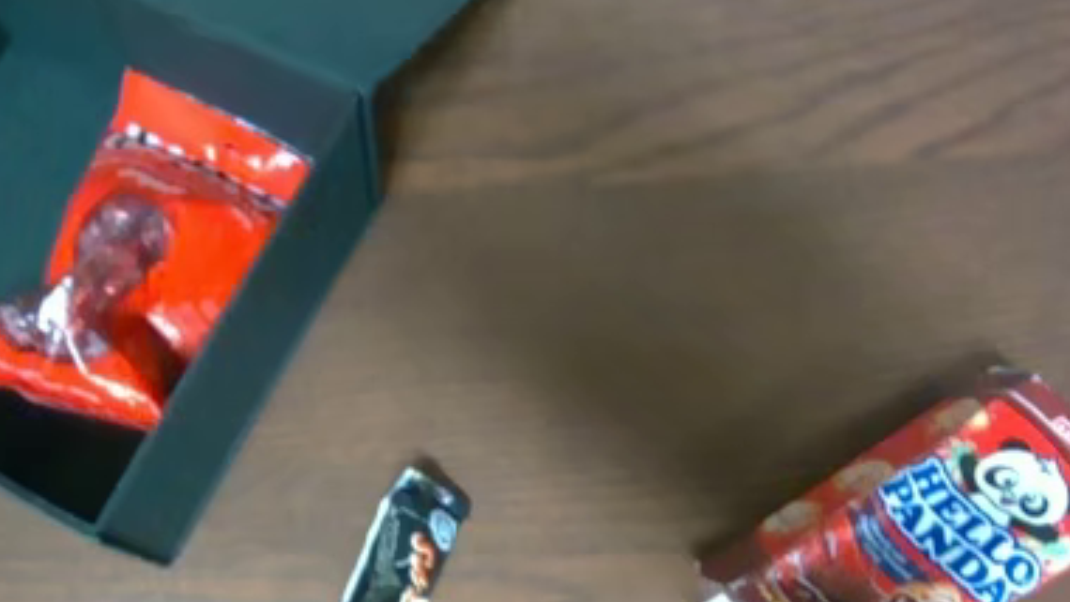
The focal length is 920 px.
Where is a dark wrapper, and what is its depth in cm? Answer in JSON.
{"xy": [426, 510], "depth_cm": 34.7}
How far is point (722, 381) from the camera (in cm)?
37.5
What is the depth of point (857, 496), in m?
0.323
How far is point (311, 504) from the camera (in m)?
0.367
